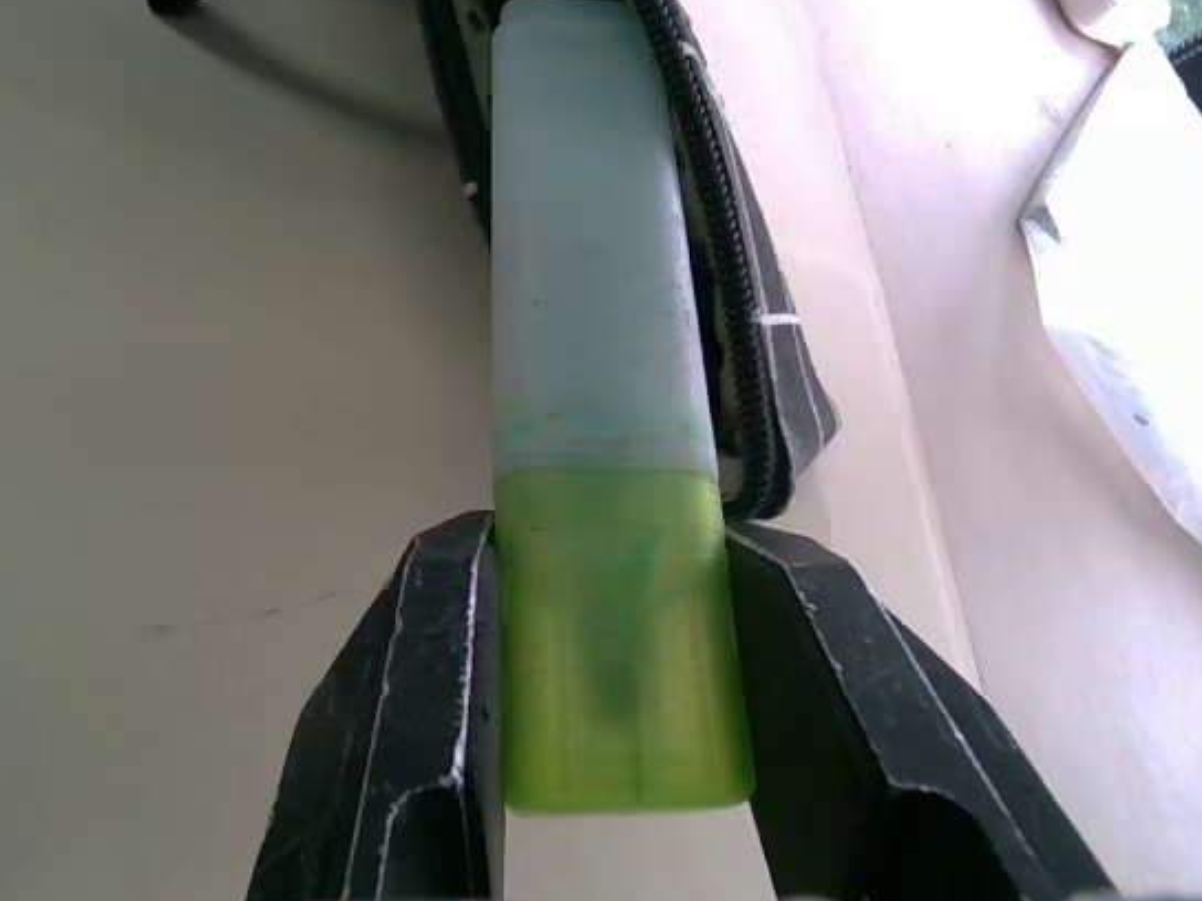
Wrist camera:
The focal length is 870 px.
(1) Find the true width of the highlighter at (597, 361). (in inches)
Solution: roughly 1 inch
